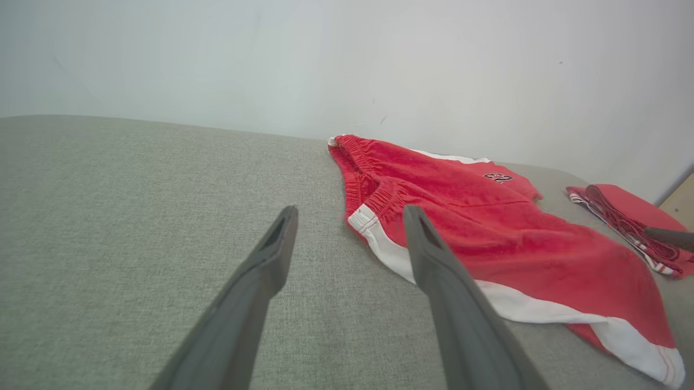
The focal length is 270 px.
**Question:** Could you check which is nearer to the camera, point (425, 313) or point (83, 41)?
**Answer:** point (425, 313)

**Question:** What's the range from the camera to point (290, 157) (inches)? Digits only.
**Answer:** 13.0

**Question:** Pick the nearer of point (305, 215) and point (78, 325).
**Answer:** point (78, 325)

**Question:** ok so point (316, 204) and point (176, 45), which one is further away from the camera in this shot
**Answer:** point (176, 45)

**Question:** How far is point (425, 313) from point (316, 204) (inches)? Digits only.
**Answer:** 5.5

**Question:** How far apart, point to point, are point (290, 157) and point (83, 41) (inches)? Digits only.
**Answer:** 16.7

